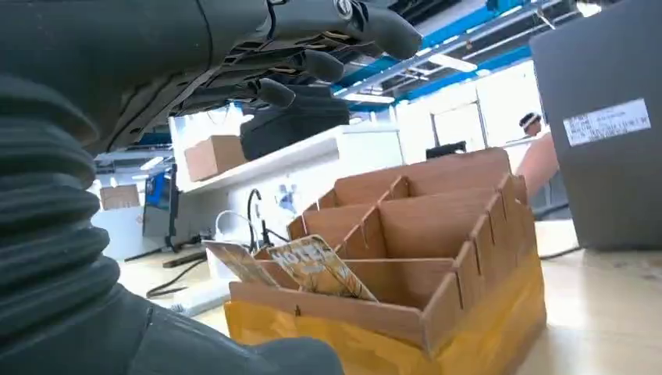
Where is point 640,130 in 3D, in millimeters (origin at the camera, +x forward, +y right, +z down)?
(332, 300, -63)

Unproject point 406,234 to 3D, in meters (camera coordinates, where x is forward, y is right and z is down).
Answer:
(0.272, 0.054, 0.033)

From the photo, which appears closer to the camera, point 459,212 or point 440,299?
point 440,299

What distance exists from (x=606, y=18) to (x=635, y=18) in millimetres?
21

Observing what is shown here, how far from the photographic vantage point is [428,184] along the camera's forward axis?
0.30 meters

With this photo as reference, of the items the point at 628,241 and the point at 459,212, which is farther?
the point at 628,241

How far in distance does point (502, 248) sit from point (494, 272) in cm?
1.8

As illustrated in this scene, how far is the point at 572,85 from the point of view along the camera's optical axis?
1.164 feet

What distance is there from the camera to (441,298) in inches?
6.15

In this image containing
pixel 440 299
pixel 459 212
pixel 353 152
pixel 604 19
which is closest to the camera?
pixel 440 299

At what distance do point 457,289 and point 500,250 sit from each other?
54 millimetres

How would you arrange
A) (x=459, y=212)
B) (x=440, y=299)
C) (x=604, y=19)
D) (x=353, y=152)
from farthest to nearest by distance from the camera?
(x=353, y=152) > (x=604, y=19) > (x=459, y=212) > (x=440, y=299)

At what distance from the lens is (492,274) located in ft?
0.63

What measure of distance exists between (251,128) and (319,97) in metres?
0.20

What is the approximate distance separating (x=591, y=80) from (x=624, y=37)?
0.143ft

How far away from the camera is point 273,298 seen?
241 millimetres

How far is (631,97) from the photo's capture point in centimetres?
32.8

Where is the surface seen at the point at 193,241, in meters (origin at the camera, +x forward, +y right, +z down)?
(1.405, -0.608, 0.199)

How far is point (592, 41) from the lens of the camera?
33.1 cm

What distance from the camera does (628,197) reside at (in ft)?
1.17

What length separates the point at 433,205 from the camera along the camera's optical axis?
9.95 inches

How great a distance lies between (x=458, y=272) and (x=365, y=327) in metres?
0.06
